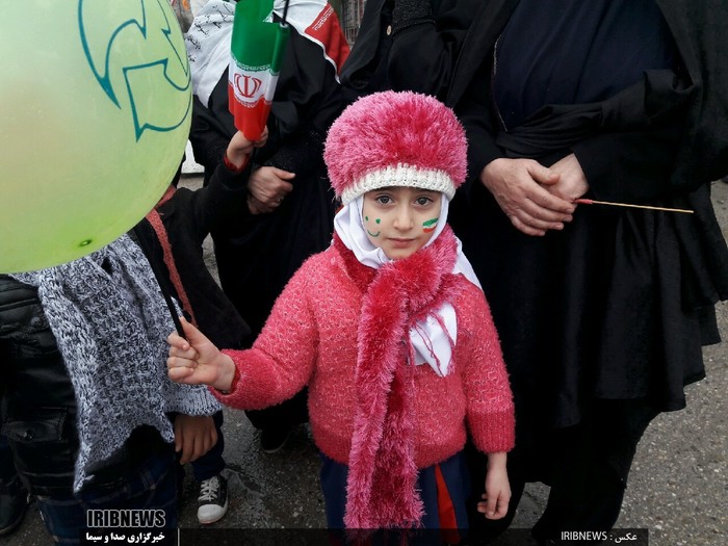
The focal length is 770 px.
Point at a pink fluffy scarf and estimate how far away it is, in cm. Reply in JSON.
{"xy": [391, 381], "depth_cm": 136.6}
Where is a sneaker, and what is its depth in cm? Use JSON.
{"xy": [212, 499], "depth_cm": 197.4}
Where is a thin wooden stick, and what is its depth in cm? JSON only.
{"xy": [628, 205], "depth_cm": 137.1}
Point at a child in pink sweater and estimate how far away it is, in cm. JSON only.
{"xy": [383, 332], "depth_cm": 134.9}
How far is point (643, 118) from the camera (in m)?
1.33
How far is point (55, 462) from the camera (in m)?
1.43
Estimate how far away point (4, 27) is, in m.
0.92
